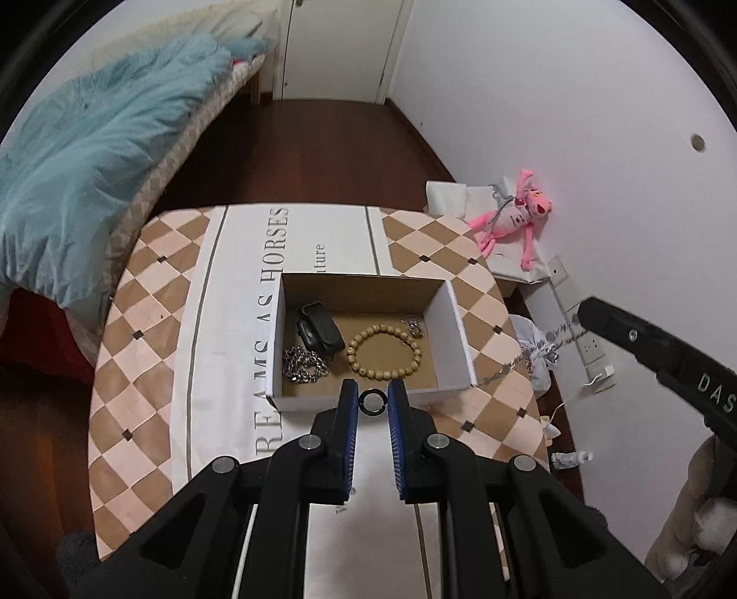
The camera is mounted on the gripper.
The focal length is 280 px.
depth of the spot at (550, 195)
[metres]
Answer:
0.718
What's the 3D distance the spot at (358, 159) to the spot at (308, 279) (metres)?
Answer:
1.310
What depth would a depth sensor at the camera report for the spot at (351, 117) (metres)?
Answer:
1.645
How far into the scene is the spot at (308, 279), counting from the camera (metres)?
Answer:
0.270
